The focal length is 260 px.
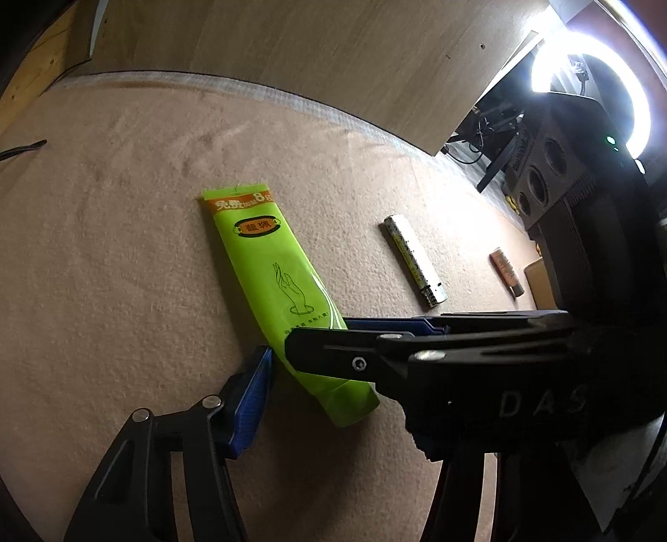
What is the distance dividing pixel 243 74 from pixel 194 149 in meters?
0.16

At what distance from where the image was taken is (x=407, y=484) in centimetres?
11.0

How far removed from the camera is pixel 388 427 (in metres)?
0.12

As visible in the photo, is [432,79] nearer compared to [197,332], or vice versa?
[197,332]

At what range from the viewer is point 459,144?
1.487ft

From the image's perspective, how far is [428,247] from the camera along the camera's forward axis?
0.21 m

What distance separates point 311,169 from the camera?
18.6cm

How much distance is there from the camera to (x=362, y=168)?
0.726 ft

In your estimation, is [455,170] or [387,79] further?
[455,170]

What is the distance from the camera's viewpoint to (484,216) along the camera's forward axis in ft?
1.11

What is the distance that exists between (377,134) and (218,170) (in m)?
0.23

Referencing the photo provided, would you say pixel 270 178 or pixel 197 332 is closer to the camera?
pixel 197 332

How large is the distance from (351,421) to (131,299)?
11.5 centimetres

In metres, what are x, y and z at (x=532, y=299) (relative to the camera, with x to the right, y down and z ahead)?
(0.315, 0.028, 0.317)

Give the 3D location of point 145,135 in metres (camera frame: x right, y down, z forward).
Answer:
(-0.140, -0.109, 0.127)

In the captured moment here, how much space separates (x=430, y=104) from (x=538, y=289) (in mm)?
338

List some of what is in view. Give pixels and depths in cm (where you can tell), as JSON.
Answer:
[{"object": "small brown tube", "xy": [505, 271], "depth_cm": 27.7}, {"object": "ring light", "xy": [592, 84]}, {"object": "lime-green tube", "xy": [275, 279], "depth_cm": 11.9}, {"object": "cardboard box", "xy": [542, 284], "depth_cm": 32.3}, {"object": "black bar", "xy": [417, 355]}]

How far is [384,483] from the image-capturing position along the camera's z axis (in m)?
0.11
